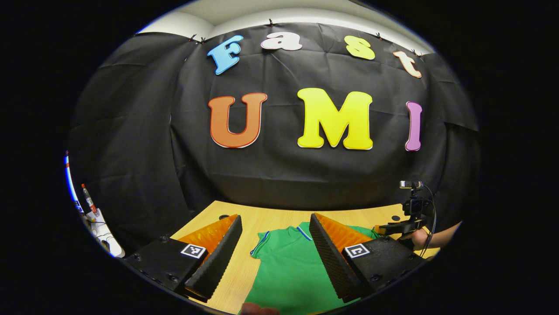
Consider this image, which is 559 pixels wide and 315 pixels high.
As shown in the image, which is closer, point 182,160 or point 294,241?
point 294,241

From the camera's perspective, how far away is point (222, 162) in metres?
0.623

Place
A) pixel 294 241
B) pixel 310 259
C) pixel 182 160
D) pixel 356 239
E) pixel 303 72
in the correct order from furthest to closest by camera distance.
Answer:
pixel 182 160 > pixel 303 72 > pixel 294 241 > pixel 310 259 > pixel 356 239

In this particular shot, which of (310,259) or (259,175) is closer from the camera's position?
(310,259)

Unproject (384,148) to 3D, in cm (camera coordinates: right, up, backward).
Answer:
(47.0, 5.2, -49.5)

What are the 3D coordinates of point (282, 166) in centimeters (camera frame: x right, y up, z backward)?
(1.2, -3.3, -58.9)

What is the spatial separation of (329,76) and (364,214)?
73.4 centimetres

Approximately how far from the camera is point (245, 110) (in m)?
0.579

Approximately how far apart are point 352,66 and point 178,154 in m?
1.033

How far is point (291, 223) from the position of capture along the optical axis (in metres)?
0.514

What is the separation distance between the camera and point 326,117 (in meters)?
0.525

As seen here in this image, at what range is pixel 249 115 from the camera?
57.6 centimetres

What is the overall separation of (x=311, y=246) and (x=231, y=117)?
0.677 m

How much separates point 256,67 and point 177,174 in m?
0.751

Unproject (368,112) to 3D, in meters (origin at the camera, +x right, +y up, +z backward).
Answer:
(0.390, 0.233, -0.487)

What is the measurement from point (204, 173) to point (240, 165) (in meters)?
0.220

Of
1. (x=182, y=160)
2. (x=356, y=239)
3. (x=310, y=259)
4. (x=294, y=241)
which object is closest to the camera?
(x=356, y=239)

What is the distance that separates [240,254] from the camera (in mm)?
328

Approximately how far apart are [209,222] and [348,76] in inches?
37.35

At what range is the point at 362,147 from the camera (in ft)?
1.693

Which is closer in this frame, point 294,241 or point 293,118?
point 294,241

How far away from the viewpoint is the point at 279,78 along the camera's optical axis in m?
0.534

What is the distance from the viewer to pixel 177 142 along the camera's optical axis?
1.976ft
